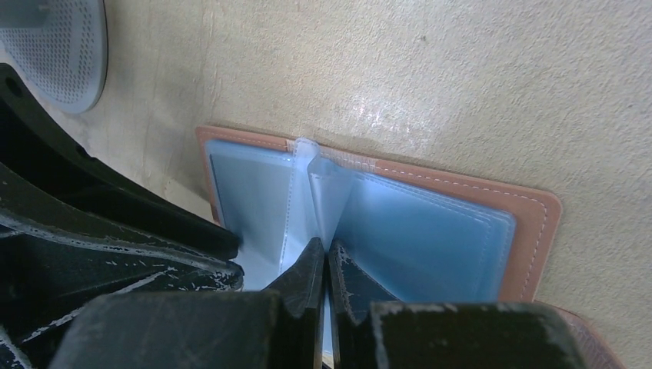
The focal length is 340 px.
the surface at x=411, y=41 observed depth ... 102 mm
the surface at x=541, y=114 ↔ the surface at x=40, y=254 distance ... 165 mm
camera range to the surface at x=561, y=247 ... 101 mm
